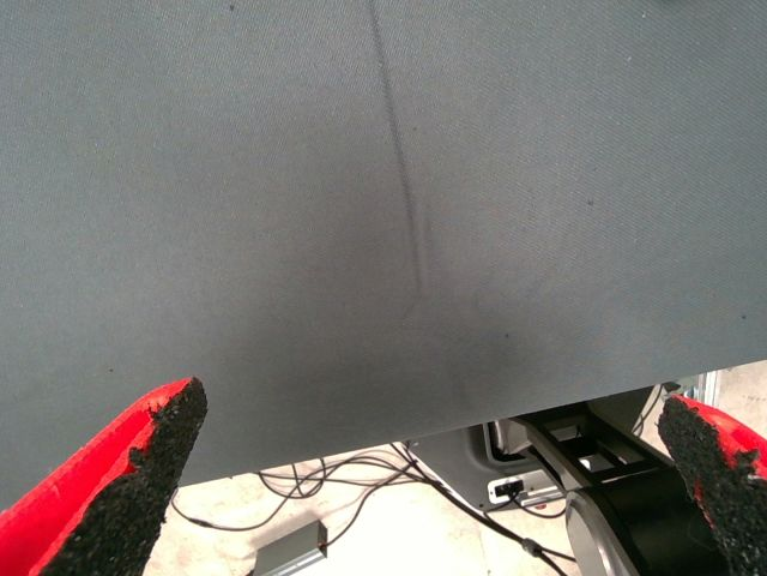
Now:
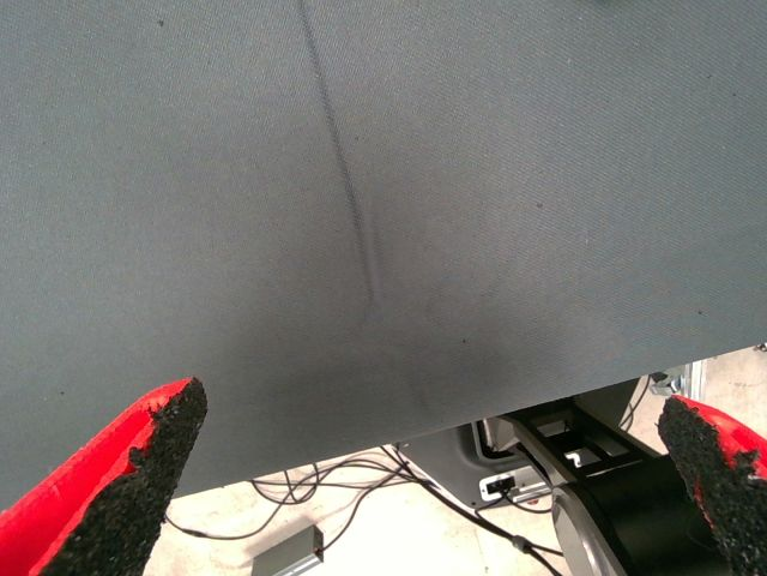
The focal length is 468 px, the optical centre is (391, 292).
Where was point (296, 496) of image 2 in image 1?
[303, 490]
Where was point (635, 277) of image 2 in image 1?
[681, 279]
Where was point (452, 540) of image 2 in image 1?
[456, 542]
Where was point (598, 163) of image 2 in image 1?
[651, 163]
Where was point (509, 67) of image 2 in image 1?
[569, 63]
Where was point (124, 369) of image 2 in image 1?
[172, 349]
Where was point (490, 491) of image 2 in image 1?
[499, 494]
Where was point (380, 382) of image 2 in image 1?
[422, 373]
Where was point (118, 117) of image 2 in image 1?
[183, 98]
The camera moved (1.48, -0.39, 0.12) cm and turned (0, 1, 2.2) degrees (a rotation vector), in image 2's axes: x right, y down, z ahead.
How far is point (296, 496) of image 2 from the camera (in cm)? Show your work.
In image 1: (303, 490)
Lens distortion: small
With the camera's turn undone = (303, 490) rotated by (0, -1, -2.2) degrees = (302, 494)
Disparity in x = 302 − 296 = 6 px, too small to triangulate
Depth by eye ≈ 115.3 cm
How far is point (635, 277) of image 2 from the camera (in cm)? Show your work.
In image 1: (681, 279)
Lens distortion: small
With the camera's turn undone = (681, 279) rotated by (0, -1, -2.2) degrees = (669, 268)
Disparity in x = 669 − 635 = 34 px
Pixels from centre = 669 − 391 = 278 px
Depth = (focal length × move right − pixels from centre × move ahead) ÷ disparity = (468 × 1.48 − 278 × 0.12) ÷ 34 = (692.64 − 33.36) ÷ 34 = 659.28 ÷ 34 = 19.4 cm
